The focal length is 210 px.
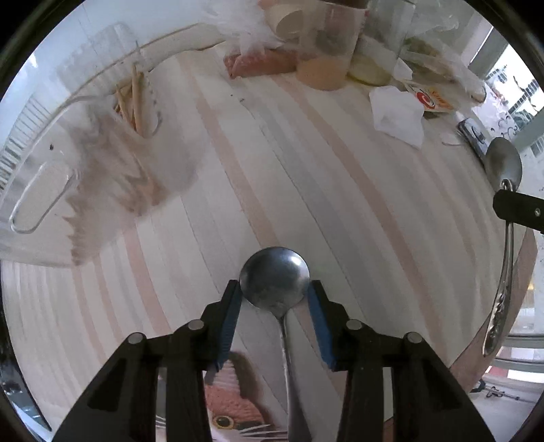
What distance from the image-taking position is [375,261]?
0.544ft

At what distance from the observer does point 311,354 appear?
151mm

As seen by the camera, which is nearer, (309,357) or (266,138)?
(309,357)

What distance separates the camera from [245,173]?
7.15 inches

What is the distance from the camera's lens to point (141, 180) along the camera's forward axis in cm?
18.4

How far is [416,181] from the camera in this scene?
0.584ft

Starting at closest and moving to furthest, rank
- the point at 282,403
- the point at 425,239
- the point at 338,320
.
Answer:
the point at 338,320
the point at 282,403
the point at 425,239

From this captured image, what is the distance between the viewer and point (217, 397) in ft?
0.466

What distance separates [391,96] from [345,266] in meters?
0.207

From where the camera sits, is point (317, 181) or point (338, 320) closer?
point (338, 320)

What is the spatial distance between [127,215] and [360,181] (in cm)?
23.5

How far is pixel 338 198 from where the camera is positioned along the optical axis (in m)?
0.176

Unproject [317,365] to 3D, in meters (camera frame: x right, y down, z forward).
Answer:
(0.035, 0.113, 0.150)

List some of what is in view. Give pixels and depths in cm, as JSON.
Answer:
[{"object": "tabletop spoon", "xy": [274, 277], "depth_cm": 14.8}]

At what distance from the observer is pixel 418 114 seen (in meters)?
0.192

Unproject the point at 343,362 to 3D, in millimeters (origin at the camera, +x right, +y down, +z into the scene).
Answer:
(24, 48, 63)

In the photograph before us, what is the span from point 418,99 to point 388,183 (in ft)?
0.505

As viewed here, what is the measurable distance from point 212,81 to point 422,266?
31.6 cm
